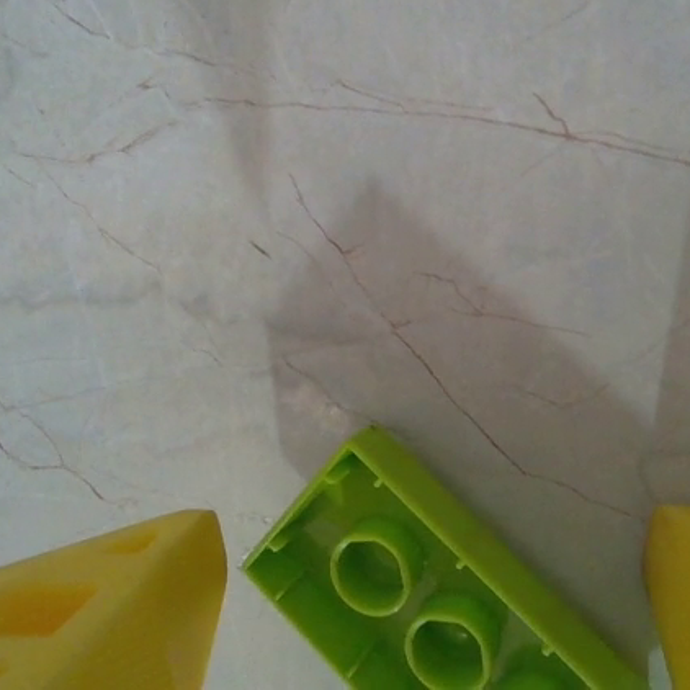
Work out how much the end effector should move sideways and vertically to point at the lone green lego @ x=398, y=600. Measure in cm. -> left: 1 cm, then down: 1 cm
